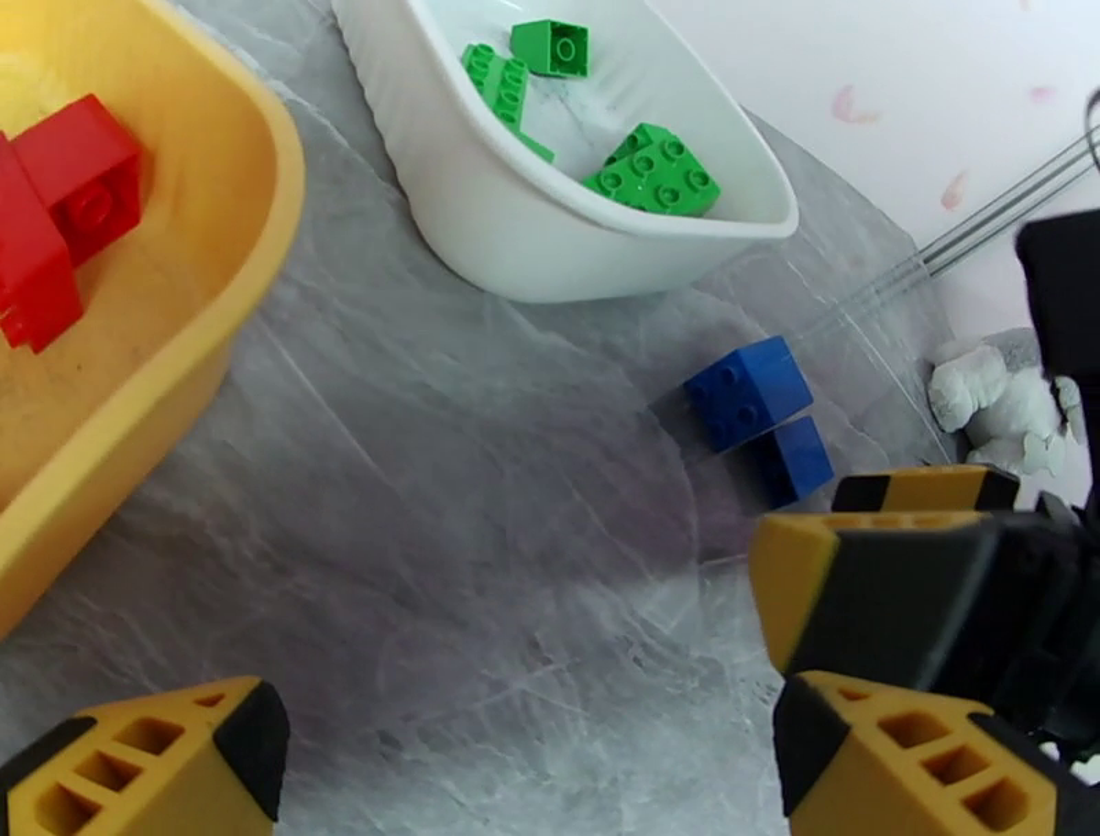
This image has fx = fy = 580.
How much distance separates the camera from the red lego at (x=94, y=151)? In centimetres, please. 10.2 cm
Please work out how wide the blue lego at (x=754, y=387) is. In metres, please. 0.032 m
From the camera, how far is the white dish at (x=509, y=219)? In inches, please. 6.0 in
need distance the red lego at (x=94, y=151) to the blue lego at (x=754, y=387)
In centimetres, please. 22.8 cm
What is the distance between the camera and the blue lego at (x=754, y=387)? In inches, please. 7.9 in
